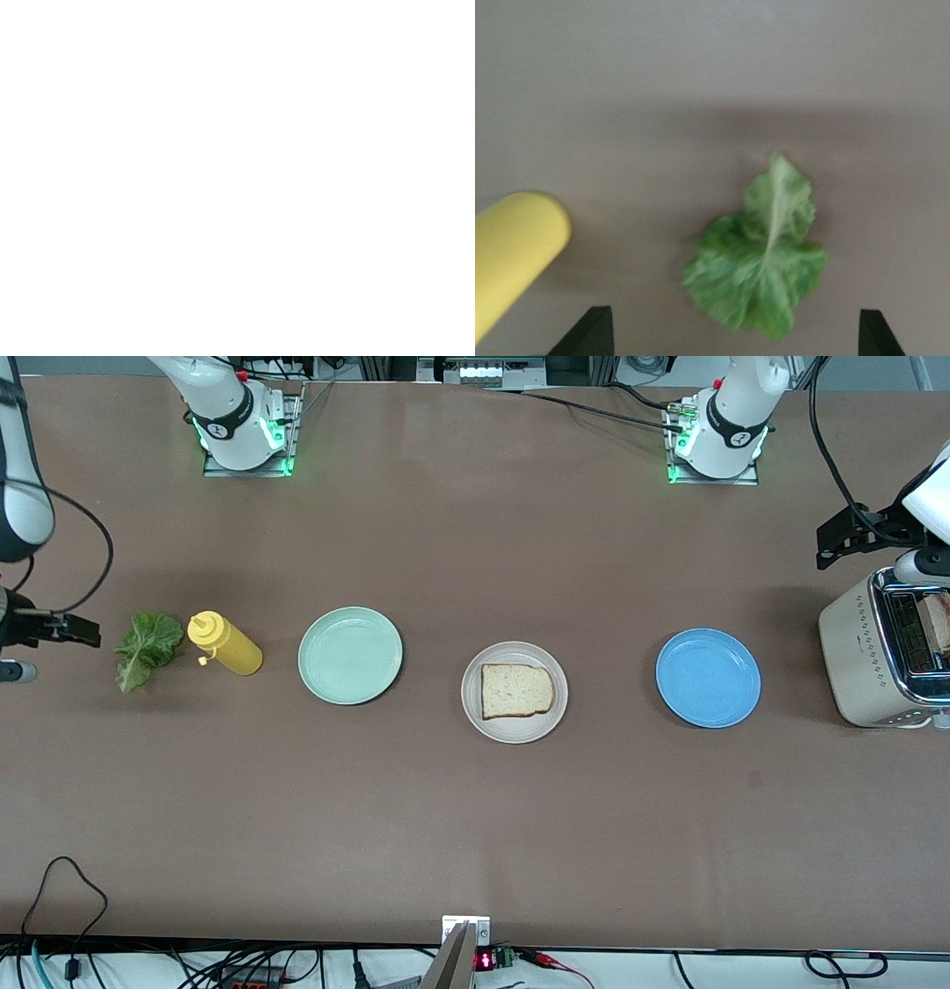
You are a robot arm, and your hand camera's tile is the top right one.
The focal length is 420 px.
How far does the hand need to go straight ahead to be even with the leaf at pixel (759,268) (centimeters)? Still 19.3 centimeters.
